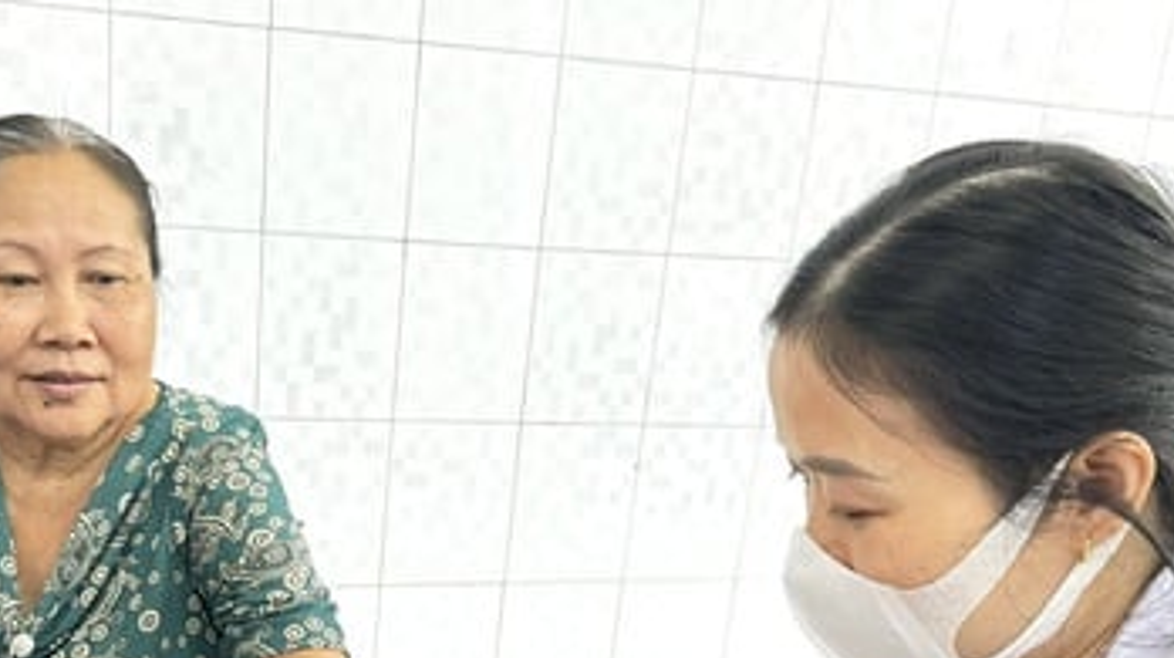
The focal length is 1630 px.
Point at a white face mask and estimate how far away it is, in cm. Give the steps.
Position in the image: (929, 609)
Opposite edges: (804, 629), (1101, 571)
Size in pixels = sqrt((1101 - 804)^2 + (629 - 571)^2) = 303 px
True size ≈ 14.8 cm
Distance from the camera = focal length * true size / size in pixels = 1630 * 14.8 / 303 = 79.6 cm
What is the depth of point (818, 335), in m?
0.76
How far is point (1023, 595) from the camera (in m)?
0.76
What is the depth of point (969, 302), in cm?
71.3
